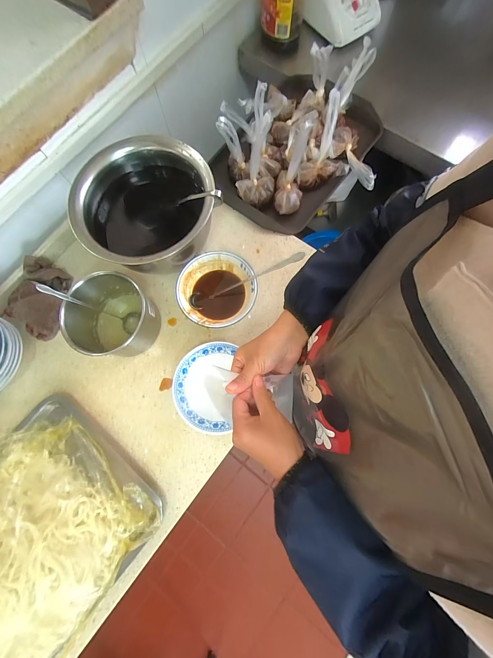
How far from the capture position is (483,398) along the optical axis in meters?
0.157

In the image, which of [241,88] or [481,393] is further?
[241,88]

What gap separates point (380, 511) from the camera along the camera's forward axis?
0.208 meters

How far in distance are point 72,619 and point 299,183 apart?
36.20 inches

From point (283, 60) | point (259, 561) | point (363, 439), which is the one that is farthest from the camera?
point (259, 561)

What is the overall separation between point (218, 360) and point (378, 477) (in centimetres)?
35.6

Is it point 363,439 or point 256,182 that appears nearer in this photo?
point 363,439

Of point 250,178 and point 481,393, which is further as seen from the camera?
point 250,178

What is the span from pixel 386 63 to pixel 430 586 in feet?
4.525

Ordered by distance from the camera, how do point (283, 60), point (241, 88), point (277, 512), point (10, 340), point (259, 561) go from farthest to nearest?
point (259, 561), point (241, 88), point (283, 60), point (10, 340), point (277, 512)

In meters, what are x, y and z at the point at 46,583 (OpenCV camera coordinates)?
(-0.310, 0.395, 0.419)

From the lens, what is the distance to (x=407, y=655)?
208 mm

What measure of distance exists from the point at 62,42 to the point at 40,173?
226 millimetres

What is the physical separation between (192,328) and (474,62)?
1.217 meters

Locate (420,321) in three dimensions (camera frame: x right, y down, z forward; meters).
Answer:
(0.106, -0.004, 0.165)

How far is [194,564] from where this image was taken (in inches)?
43.16

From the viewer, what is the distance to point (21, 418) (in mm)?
568

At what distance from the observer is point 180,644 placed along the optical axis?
1088 mm

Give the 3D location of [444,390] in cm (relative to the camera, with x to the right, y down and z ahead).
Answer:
(12.1, 3.8, 16.5)

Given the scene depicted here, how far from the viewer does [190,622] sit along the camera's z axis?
1.088 meters

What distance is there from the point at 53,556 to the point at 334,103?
957 mm

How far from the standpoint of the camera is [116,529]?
492 mm

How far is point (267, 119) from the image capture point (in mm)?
506
